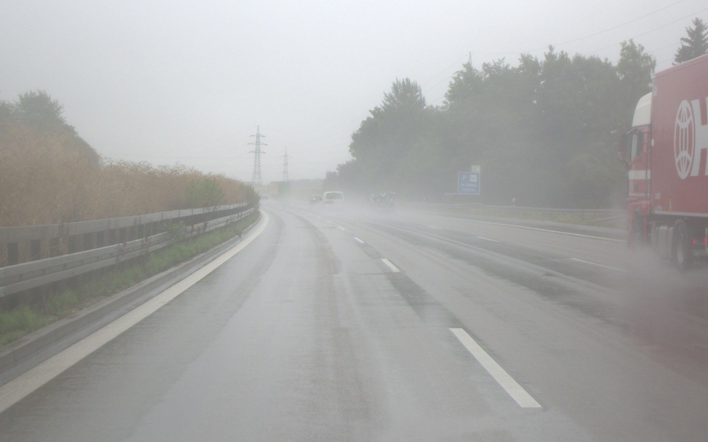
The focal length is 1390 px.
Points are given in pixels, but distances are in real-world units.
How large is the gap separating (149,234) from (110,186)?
4.59 feet

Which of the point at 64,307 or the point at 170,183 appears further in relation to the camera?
the point at 170,183

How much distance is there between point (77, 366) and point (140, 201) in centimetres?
1552

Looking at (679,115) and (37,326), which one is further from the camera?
(679,115)

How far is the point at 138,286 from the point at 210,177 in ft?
83.4

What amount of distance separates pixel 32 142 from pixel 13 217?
2.37 m

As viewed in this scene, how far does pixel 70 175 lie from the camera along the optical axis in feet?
78.9

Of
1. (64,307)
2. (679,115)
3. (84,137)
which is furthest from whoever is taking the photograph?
(679,115)

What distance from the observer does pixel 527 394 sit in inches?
431

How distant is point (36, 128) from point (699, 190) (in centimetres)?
1229

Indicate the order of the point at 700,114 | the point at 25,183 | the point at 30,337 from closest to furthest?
1. the point at 30,337
2. the point at 25,183
3. the point at 700,114

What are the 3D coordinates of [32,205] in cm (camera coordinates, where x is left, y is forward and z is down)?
(409, 1775, -19)

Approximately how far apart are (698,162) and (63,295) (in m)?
13.3

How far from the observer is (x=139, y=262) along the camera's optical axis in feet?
80.9

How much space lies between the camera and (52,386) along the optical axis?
1120 centimetres

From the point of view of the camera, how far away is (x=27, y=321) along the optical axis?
48.3 feet

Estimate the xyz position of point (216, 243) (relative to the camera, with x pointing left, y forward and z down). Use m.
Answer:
(3.46, 35.04, 0.57)

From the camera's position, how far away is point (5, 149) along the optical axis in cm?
1974

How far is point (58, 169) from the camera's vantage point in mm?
21165

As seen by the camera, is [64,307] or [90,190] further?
[90,190]

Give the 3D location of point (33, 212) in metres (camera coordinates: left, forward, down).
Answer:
(4.06, 17.67, -0.10)

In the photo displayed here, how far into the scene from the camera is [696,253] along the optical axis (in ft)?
82.1

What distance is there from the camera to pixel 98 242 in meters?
22.3
